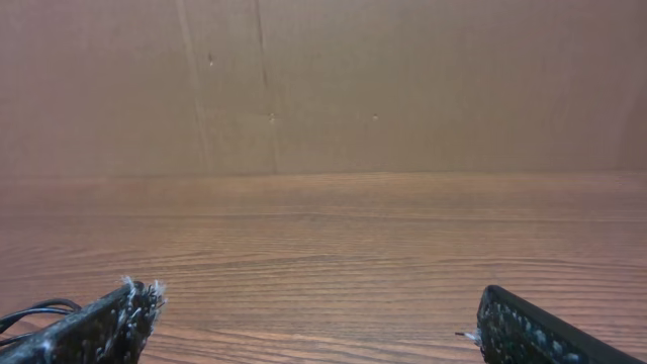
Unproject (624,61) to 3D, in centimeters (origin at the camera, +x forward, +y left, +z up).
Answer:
(50.9, -47.4, 18.7)

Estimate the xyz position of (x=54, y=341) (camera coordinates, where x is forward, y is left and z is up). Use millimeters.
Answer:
(61, 50, -30)

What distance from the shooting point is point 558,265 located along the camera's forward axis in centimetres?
36.8

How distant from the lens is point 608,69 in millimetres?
516

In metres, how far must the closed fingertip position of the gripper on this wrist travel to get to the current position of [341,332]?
0.24

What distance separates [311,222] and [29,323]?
34.0cm

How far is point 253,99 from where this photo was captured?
23.97 inches

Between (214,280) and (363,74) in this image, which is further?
(363,74)

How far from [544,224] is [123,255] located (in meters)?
0.57

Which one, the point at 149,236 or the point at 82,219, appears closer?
the point at 149,236

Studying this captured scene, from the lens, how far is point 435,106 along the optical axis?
22.57 inches

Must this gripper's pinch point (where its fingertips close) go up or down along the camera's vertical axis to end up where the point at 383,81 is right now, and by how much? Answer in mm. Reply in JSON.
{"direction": "up", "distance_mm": 206}

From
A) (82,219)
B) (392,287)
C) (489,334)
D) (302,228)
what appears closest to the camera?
(489,334)

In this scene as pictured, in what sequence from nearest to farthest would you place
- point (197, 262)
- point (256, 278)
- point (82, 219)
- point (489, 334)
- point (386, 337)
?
point (489, 334), point (386, 337), point (256, 278), point (197, 262), point (82, 219)

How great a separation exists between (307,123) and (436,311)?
401 mm

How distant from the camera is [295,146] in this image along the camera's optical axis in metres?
0.64

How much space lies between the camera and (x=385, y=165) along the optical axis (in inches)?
24.82

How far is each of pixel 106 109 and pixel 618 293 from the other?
84.0 centimetres

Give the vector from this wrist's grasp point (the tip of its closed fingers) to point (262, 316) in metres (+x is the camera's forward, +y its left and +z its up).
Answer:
(0.237, 0.059, -0.103)

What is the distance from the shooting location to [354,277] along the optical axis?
375mm

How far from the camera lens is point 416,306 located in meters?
0.33

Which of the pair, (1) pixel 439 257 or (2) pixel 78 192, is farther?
(2) pixel 78 192

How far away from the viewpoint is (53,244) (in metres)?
0.48

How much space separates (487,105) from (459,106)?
0.05 m

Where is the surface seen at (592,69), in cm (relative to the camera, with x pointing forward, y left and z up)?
(51.9, -43.5, 17.8)

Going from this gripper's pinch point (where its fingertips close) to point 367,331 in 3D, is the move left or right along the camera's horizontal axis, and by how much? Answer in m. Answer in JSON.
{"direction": "right", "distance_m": 0.044}

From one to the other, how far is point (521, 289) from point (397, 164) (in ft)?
1.07
